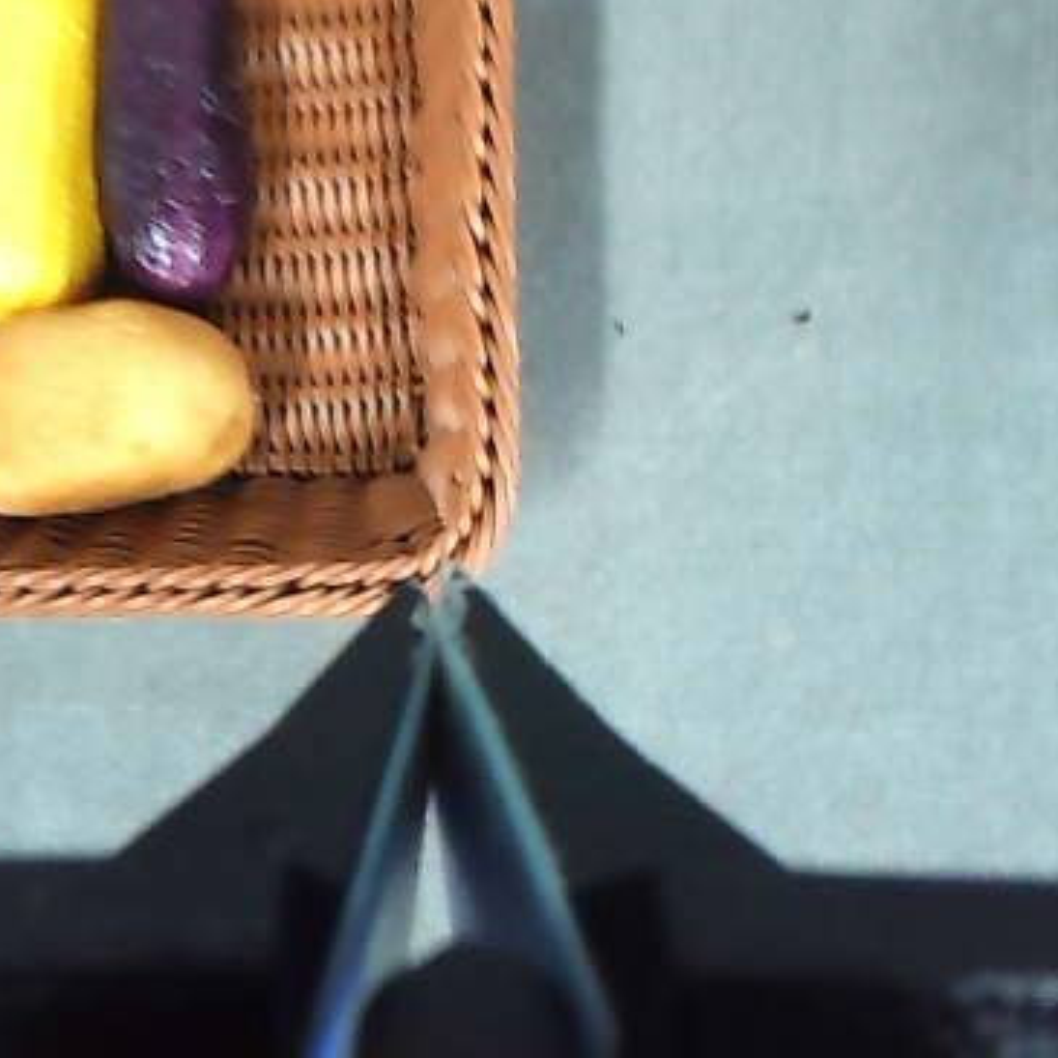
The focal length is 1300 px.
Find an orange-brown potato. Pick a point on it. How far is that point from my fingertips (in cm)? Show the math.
Where the fingertips would meet: pixel (450, 610), depth ≈ 13.4 cm
Orange-brown potato: pixel (91, 407), depth ≈ 33.4 cm
Ahead = object depth − fingertip depth = 33.4 − 13.4 = 20.0 cm
Right of the fingertips ≈ -9.2 cm
Down from the fingertips ≈ -1.3 cm
Distance = √(ahead² + right² + down²) = √(20.0² + (-9.2)² + (-1.3)²) = 22.1 cm
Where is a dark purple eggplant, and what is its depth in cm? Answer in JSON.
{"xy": [175, 33], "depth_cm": 36.8}
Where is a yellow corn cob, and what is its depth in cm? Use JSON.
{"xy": [24, 105], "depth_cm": 36.6}
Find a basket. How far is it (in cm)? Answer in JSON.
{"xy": [459, 105], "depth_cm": 34.1}
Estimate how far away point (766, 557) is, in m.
0.376
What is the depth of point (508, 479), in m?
0.327
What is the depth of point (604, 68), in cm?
39.3
